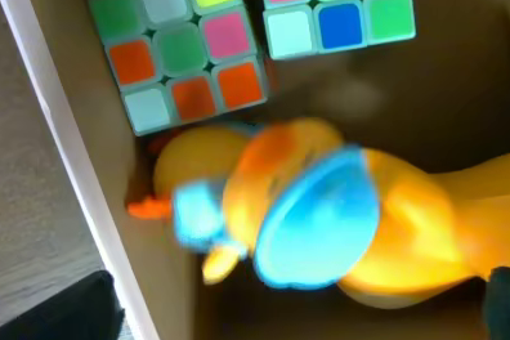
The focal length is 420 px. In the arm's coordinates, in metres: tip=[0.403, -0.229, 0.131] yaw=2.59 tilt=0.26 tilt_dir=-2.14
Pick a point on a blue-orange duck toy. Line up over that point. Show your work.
Blue-orange duck toy: at (300, 201)
Going straight down, the gripper lands at: (303, 219)
Error right in the picture ≈ -0.001 m
Error up in the picture ≈ 0.007 m
Picture right, in the arm's axes = (cos(yaw), sin(yaw)) = (cos(2.59), sin(2.59)) = (-0.852, 0.524)
Picture up, in the arm's axes = (-sin(yaw), cos(yaw)) = (-0.524, -0.852)
Move = error right × picture right + error up × picture up = -0.001 × (-0.852, 0.524) + 0.007 × (-0.524, -0.852) = (-0.003, -0.006) m
Target = tip + move = (0.403, -0.229) + (-0.003, -0.006) = (0.400, -0.235) m
Length of the move = √((-0.003)² + (-0.006)²) = 0.007 m
Lined up to begin with (within 0.02 m)? 0.007 < 0.02, so yes
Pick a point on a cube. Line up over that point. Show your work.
Cube: at (180, 53)
Going straight down, the gripper lands at: (303, 219)
Error right in the picture ≈ -0.047 m
Error up in the picture ≈ 0.054 m
Picture right, in the arm's axes = (cos(yaw), sin(yaw)) = (cos(2.59), sin(2.59)) = (-0.852, 0.524)
Picture up, in the arm's axes = (-sin(yaw), cos(yaw)) = (-0.524, -0.852)
Move = error right × picture right + error up × picture up = -0.047 × (-0.852, 0.524) + 0.054 × (-0.524, -0.852) = (0.012, -0.071) m
Target = tip + move = (0.403, -0.229) + (0.012, -0.071) = (0.415, -0.300) m
Length of the move = √(0.012² + (-0.071)²) = 0.072 m
Lined up to begin with (within 0.02 m)? 0.072 ≥ 0.02, so no
